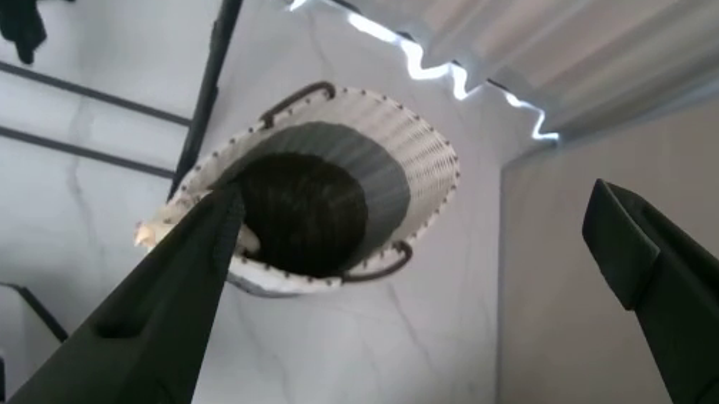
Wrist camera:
depth reading for the point at (243, 93): 1235 mm
lens-to-point at (170, 86) distance: 1150 mm
the point at (692, 149) / the point at (170, 86) distance: 1261 mm
